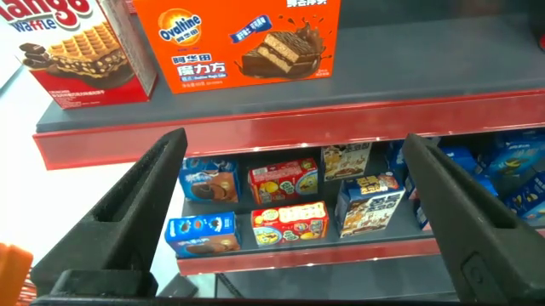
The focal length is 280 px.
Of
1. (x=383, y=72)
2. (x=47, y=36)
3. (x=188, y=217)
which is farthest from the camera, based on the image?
(x=188, y=217)

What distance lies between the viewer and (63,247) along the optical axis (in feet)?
0.230

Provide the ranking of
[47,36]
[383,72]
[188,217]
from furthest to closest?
1. [188,217]
2. [383,72]
3. [47,36]

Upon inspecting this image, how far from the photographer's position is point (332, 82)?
0.288 m

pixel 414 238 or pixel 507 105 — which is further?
pixel 414 238

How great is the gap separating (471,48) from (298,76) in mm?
211

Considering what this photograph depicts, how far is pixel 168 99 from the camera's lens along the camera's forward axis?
0.284 meters

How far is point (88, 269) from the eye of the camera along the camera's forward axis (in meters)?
0.066

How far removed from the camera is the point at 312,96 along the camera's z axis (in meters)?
0.275

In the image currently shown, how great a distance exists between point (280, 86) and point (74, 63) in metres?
0.189

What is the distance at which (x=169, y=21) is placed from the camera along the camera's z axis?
0.232 metres

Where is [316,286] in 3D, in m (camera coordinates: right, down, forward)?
(0.127, 0.383, 0.822)

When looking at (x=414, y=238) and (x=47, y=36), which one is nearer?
(x=47, y=36)

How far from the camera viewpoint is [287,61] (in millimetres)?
271

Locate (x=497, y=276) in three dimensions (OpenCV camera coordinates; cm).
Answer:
(5.8, 3.1, 7.2)

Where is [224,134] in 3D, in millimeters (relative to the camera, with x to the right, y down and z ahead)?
(-47, -21, 273)

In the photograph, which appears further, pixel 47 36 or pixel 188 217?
pixel 188 217

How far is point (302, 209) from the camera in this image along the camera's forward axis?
563mm

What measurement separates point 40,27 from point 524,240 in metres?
0.321

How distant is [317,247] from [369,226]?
0.115 metres

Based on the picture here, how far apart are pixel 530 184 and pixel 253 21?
642 millimetres

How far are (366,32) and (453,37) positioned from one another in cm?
10.3

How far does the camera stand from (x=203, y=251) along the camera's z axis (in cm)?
57.0
